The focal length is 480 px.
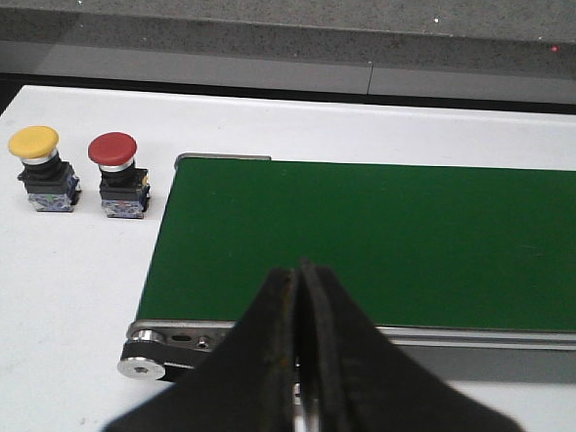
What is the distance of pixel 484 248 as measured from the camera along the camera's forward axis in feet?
1.14

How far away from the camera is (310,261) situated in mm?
336

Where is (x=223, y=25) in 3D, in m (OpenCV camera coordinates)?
(-0.069, -0.204, 0.507)

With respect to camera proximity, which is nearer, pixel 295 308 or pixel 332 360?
pixel 332 360

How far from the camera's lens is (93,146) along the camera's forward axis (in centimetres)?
39.9

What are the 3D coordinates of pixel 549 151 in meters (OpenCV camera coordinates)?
(0.288, -0.071, 0.525)

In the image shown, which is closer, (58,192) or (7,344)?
(7,344)

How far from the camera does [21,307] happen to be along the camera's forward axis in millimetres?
382

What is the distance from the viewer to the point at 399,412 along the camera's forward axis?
0.06 metres

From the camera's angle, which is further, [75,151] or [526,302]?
[75,151]

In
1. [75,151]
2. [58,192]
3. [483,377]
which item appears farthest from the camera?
[75,151]

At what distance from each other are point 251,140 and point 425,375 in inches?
18.46

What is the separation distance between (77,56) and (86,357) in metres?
0.36

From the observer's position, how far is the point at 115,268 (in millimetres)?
409

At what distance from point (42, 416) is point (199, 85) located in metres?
0.39

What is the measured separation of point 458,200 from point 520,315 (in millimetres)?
101

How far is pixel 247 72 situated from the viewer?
55.5cm

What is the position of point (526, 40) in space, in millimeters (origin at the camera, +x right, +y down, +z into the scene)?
(251, -185, 496)

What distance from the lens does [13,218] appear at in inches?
17.42

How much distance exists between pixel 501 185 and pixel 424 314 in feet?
0.48

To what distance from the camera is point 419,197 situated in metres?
0.38

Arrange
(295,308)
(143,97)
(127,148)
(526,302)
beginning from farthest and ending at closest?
1. (143,97)
2. (127,148)
3. (526,302)
4. (295,308)

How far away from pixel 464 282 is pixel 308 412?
0.846 feet
